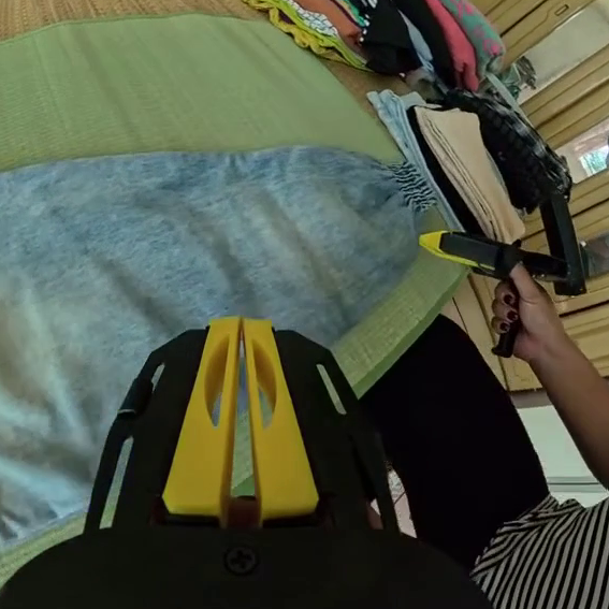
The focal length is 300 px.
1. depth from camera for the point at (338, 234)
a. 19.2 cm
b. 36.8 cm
b.
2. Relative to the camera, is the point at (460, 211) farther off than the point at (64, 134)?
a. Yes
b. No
a.
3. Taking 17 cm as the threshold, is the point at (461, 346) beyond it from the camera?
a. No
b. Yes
b.
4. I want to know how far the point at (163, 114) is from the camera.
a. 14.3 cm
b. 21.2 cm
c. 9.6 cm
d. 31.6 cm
d.
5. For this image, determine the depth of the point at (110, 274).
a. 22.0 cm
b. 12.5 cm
a.
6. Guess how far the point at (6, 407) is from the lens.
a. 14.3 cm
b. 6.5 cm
a.
